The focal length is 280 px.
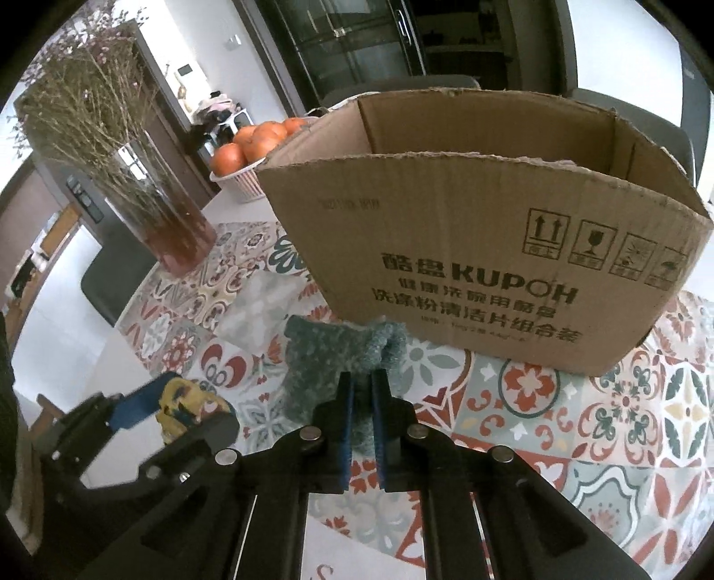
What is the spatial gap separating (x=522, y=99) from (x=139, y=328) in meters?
0.590

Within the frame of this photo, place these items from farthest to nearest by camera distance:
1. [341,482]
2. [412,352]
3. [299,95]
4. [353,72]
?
[299,95], [353,72], [412,352], [341,482]

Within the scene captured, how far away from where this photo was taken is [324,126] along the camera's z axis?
0.169 meters

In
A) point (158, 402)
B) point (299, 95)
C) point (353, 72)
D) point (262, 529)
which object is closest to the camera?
point (262, 529)

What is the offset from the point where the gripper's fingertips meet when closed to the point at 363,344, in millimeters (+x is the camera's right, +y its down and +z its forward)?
(0, -20, -7)

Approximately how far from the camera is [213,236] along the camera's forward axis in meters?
0.418

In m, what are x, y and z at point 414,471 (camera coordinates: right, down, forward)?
(0.015, 0.046, 0.067)

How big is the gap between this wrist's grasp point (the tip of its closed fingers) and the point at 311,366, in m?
0.027

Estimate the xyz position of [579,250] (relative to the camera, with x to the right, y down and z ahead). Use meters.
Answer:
(0.086, -0.022, 0.082)

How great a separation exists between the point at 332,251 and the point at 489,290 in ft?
0.298

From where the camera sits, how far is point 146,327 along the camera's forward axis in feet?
1.170

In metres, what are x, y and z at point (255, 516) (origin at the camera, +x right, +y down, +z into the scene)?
(-0.024, 0.047, 0.045)

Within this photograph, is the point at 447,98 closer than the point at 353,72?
Yes

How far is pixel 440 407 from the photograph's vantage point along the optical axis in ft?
0.588

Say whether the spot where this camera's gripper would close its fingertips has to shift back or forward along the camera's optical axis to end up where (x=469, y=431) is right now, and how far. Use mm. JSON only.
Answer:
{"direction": "forward", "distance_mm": 34}

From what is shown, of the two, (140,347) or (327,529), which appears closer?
(327,529)

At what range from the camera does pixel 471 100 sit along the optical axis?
0.155 meters

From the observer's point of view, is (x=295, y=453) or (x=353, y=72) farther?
(x=353, y=72)

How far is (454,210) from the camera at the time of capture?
0.099 meters

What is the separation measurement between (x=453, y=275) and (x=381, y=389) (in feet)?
0.221

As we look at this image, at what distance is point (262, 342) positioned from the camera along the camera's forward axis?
0.858 ft

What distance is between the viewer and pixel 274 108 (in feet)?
4.291

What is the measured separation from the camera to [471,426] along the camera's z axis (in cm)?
16.4

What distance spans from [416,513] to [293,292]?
237 mm

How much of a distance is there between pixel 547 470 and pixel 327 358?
0.535 ft

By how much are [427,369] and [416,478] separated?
0.138 metres

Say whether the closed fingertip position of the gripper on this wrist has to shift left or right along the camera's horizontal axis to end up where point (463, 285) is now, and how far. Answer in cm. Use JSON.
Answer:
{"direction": "right", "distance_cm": 5.1}
